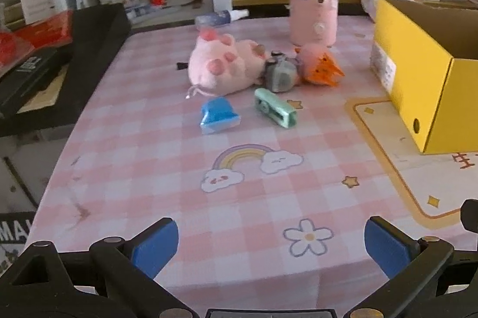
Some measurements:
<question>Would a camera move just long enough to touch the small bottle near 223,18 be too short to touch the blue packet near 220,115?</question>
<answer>No.</answer>
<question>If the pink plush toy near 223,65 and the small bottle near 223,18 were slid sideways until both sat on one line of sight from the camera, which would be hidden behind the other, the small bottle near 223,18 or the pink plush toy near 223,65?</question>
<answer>The small bottle.</answer>
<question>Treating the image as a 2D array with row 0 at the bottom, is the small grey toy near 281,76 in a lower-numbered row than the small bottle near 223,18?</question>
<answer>Yes.</answer>
